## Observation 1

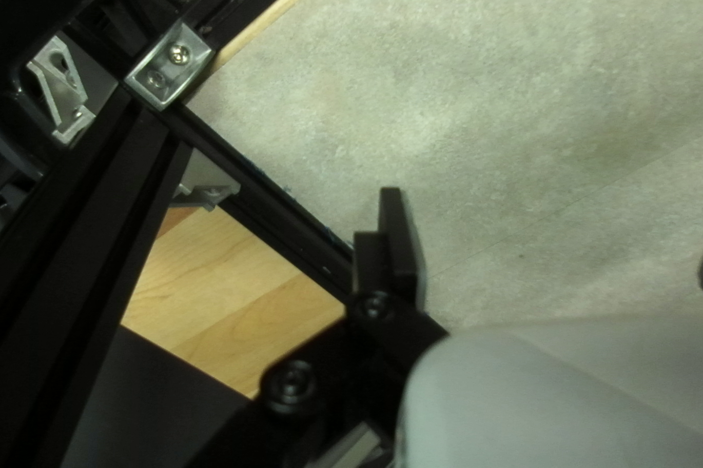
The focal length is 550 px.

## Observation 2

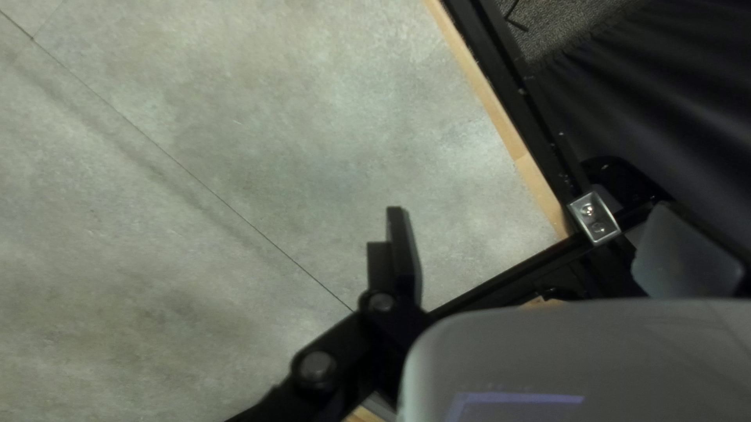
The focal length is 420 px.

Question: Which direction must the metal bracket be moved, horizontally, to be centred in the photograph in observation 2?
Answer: Left

